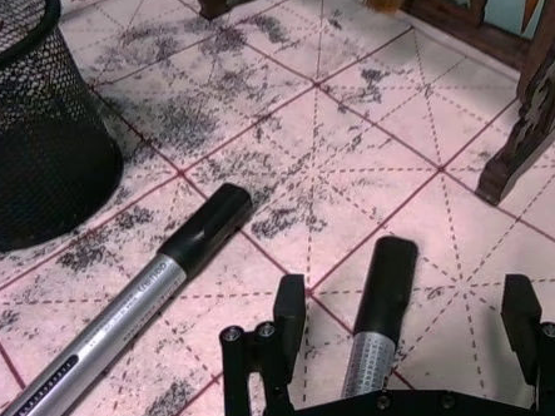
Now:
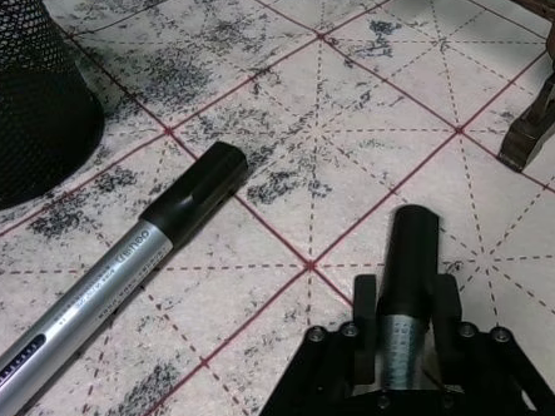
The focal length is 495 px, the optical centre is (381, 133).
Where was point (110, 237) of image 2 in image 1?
[130, 269]
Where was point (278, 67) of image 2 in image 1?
[279, 113]
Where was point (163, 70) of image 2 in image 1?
[175, 118]
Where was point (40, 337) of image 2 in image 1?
[74, 357]
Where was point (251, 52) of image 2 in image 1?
[254, 99]
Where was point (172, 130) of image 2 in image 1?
[184, 172]
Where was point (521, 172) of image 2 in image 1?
[497, 206]
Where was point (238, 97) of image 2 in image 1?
[243, 141]
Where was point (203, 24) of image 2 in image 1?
[210, 74]
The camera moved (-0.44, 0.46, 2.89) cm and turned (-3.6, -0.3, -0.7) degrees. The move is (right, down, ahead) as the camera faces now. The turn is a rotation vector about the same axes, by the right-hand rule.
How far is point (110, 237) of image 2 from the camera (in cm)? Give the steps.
Match in image 1: (130, 269)
Lens distortion: small
Without the rotation = (130, 269) rotated by (3.6, 0.3, 0.7) degrees = (136, 233)
Parallax in x = 136 - 110 = 26 px
Pixels from centre = 136 - 381 = -245 px
Depth = (focal length * move right - pixels from centre * move ahead) / parallax = (495 * (-0.44) - (-245) * 2.89) / 26 = (-217.8 - (-708.05)) / 26 = 490.25 / 26 = 18.9 cm
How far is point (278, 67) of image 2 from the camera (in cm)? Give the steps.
Match in image 1: (279, 113)
Lens distortion: small
Without the rotation = (279, 113) rotated by (3.6, 0.3, 0.7) degrees = (282, 81)
Parallax in y = 81 - 67 = 14 px
Pixels from centre = 81 - 133 = -52 px
Depth = (focal length * move down - pixels from centre * move ahead) / parallax = (495 * 0.46 - (-52) * 2.89) / 14 = (227.7 - (-150.28)) / 14 = 377.98 / 14 = 27.0 cm
